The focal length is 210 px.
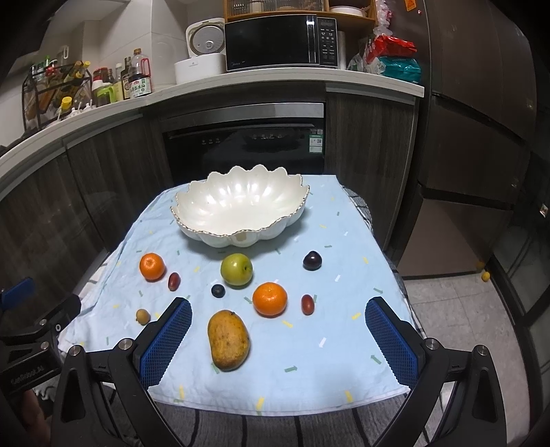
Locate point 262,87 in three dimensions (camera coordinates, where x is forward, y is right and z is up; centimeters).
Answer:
(53.0, -4.9, 45.9)

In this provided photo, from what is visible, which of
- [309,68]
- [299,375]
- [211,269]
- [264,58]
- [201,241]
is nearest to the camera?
[299,375]

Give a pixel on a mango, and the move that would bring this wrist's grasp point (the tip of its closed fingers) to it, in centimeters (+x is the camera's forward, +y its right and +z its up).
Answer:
(228, 345), offset (7.8, -5.6, -8.2)

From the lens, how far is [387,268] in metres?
0.309

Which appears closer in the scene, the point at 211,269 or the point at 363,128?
the point at 211,269

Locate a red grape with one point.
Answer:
(308, 304)

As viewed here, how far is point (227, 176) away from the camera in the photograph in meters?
0.516

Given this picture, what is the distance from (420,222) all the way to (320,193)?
0.435 m

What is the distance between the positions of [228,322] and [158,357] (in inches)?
6.60

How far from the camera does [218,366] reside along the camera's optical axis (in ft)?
0.644

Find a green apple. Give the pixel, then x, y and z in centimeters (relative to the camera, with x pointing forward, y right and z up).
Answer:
[236, 269], at (29.2, -5.8, -4.5)

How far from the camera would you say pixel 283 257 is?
358 millimetres

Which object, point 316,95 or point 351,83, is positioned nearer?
point 351,83

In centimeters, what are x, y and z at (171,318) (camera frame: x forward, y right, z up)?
(8.4, -4.9, -3.8)

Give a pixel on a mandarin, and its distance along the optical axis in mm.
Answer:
(270, 298), 255 mm

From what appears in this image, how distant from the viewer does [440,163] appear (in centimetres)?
51.6

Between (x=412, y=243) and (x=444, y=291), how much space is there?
381 millimetres

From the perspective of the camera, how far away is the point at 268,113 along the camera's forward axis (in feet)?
1.921

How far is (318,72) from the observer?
1.517 ft

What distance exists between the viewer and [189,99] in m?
0.554

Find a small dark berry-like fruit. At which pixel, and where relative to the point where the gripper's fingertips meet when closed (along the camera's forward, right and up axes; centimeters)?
[217, 291], offset (16.6, -9.0, -4.3)

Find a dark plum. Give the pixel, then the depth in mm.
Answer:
(312, 260), 322 mm

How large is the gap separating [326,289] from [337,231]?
14.2 centimetres
